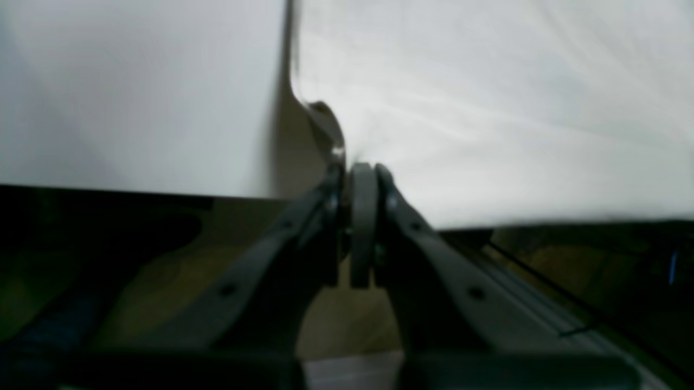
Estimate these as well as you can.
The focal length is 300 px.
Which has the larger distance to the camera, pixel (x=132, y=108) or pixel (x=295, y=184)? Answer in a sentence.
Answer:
I think pixel (x=295, y=184).
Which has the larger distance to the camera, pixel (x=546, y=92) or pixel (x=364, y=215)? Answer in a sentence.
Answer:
I think pixel (x=546, y=92).
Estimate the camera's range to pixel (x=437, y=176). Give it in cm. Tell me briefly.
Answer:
Roughly 19 centimetres from the viewpoint.
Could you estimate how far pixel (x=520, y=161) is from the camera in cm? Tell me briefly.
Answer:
Roughly 21 centimetres.
